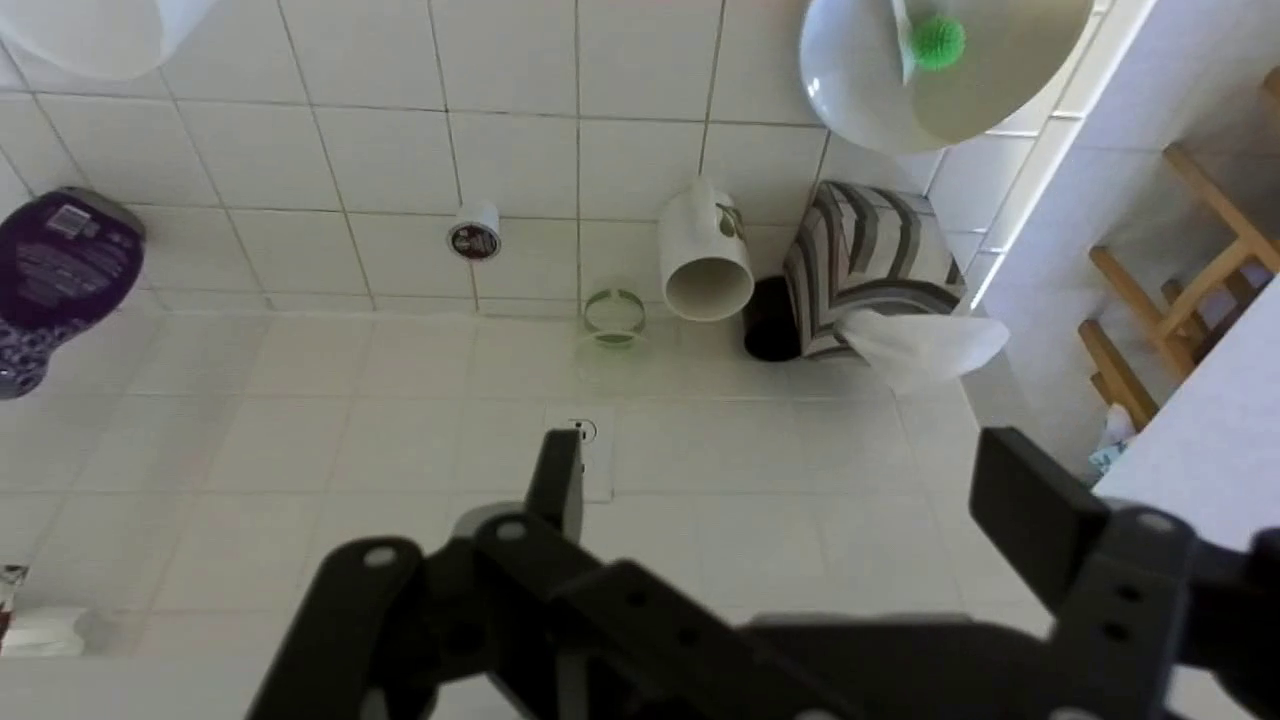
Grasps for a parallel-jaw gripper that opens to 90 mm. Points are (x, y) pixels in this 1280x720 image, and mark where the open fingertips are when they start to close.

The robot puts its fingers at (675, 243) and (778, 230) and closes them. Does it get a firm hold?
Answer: No

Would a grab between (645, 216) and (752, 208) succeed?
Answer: No

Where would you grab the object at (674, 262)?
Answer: [[655, 265], [753, 252]]

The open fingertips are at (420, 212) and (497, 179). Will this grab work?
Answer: No

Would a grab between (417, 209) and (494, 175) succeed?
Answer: No

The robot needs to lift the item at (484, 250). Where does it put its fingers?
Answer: [[440, 212], [513, 228]]

